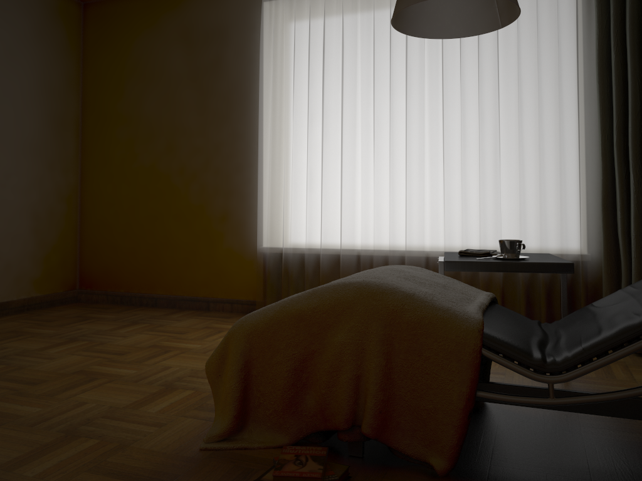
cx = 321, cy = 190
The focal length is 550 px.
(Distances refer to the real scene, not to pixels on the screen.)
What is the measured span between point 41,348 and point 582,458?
103 inches

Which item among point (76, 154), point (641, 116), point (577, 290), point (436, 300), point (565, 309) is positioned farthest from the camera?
point (76, 154)

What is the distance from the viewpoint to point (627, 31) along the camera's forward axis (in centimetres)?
284

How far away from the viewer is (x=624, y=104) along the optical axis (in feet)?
9.46

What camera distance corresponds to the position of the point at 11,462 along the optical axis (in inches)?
62.6

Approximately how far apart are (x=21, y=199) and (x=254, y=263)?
177 cm

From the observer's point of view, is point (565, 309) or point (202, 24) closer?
point (565, 309)

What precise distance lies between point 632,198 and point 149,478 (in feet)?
8.28

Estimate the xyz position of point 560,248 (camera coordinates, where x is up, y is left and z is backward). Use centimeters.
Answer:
(-33, -136, -314)

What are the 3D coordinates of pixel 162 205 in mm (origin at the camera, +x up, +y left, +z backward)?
(-115, 1218, -4245)

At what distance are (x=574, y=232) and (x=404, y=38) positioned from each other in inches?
61.6

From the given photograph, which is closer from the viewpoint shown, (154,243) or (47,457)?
(47,457)

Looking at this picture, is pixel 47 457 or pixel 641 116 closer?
pixel 47 457

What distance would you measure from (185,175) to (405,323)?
2.93 m

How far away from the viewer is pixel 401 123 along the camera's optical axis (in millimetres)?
3521

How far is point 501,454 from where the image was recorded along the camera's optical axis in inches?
64.5

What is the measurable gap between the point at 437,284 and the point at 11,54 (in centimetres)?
360

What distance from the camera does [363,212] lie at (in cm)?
356

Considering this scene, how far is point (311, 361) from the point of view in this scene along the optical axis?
1.69 meters

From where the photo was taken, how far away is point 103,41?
4.51m

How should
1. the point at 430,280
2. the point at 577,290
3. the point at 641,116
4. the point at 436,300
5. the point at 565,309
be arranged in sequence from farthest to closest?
1. the point at 577,290
2. the point at 641,116
3. the point at 565,309
4. the point at 430,280
5. the point at 436,300

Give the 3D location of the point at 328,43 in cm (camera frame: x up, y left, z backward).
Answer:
(99, -5, -371)

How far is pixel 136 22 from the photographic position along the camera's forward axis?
4.40m
